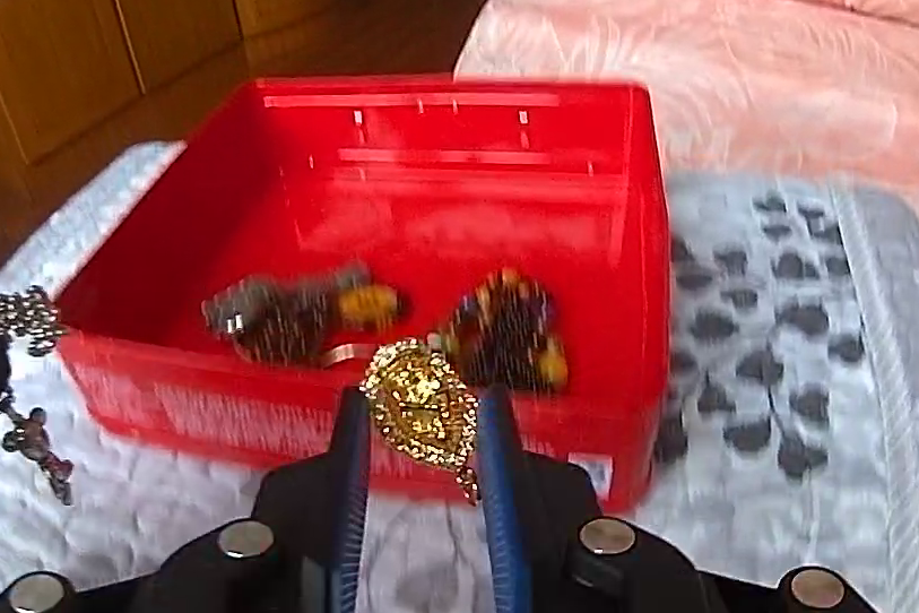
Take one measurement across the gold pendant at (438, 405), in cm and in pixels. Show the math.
Actual size ≈ 1.8 cm
Opposite edges: (406, 456), (458, 376)
Apparent size = √((458 − 406)² + (456 − 376)²) = 95 px
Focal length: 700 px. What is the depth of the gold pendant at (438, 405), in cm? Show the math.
Distance from the camera = focal length × actual size / apparent size = 700 × 1.8 / 95 = 13.3 cm
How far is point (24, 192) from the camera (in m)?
1.506
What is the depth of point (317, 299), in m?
0.334
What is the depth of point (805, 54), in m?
0.667
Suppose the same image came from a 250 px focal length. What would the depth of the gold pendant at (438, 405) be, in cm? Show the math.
Distance from the camera = focal length × actual size / apparent size = 250 × 1.8 / 95 = 4.7 cm
